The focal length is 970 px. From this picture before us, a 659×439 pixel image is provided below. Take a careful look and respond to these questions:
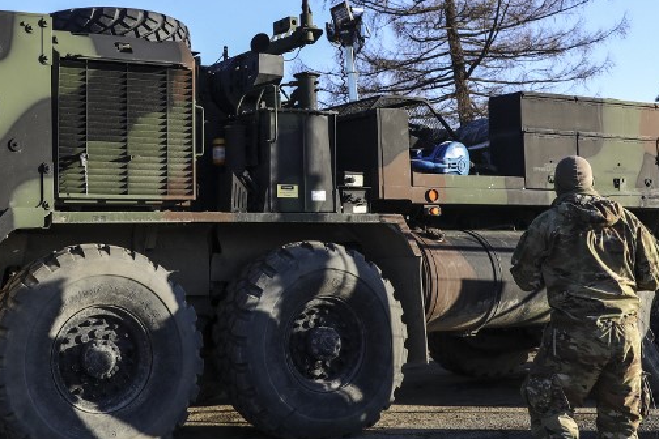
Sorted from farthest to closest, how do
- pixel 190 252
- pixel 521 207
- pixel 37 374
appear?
pixel 521 207 > pixel 190 252 > pixel 37 374

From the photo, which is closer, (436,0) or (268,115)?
(268,115)

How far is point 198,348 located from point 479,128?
13.1 ft

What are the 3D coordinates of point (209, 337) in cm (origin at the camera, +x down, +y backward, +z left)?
(89, -737, 91)

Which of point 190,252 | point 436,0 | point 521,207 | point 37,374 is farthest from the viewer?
point 436,0

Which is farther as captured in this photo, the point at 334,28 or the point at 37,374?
the point at 334,28

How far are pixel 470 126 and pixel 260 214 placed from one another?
335 centimetres

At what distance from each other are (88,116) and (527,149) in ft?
13.0

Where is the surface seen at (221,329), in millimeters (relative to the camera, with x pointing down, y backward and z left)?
(772, -6830, 758)

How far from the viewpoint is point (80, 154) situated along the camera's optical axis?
250 inches

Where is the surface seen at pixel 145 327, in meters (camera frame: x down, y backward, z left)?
(0.70, -6.31, 1.20)

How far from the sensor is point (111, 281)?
6153 mm

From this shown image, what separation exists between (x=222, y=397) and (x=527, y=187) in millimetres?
3169

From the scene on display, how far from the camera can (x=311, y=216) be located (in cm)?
719

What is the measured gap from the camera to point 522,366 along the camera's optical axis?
1027 cm

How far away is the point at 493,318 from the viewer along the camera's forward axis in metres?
8.34

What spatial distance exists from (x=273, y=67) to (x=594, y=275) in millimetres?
3052

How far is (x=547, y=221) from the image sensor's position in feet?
16.8

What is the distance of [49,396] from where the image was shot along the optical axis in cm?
592

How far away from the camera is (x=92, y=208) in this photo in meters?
6.54

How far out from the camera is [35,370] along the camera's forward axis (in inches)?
231

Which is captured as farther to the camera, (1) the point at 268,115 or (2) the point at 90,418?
(1) the point at 268,115

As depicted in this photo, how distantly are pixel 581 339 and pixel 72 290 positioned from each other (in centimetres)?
302
